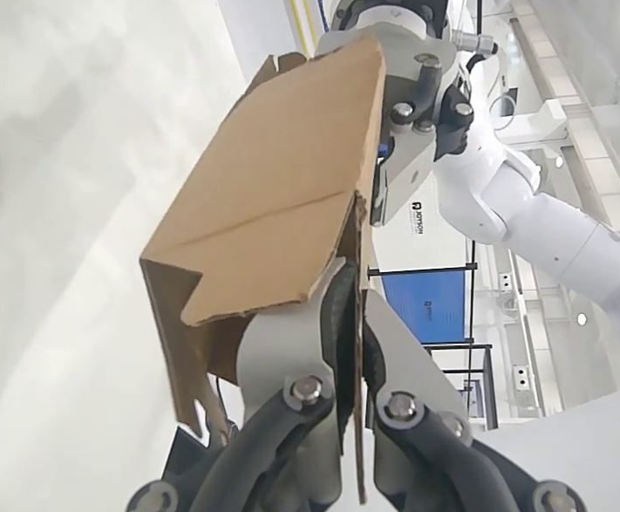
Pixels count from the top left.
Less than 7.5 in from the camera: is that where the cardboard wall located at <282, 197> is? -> yes
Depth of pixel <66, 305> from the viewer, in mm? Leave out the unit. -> 292
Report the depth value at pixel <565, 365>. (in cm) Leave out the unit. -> 464.9
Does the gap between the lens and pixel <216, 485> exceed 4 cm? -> yes
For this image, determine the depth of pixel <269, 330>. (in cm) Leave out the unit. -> 10.0
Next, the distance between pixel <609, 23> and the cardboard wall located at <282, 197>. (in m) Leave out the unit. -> 6.881
